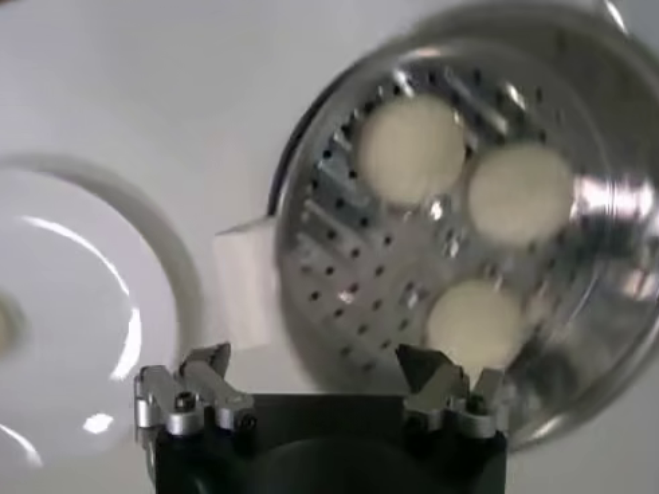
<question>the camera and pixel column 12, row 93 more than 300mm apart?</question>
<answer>yes</answer>
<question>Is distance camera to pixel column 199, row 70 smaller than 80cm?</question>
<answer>yes</answer>
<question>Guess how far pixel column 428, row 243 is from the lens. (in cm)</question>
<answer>roughly 36cm</answer>
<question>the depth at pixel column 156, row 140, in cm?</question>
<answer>roughly 43cm</answer>
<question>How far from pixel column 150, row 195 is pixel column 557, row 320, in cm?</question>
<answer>roughly 40cm</answer>
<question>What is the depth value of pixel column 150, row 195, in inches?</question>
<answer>roughly 17in</answer>
